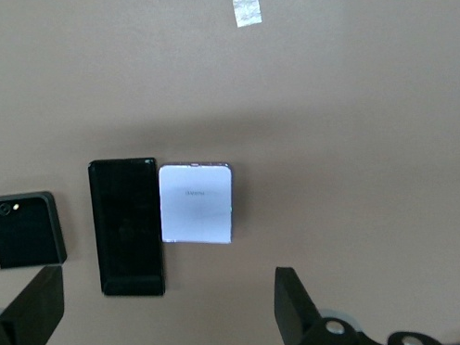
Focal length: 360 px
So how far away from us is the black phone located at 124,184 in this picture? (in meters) 0.378 meters
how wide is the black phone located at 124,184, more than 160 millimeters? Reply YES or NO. NO
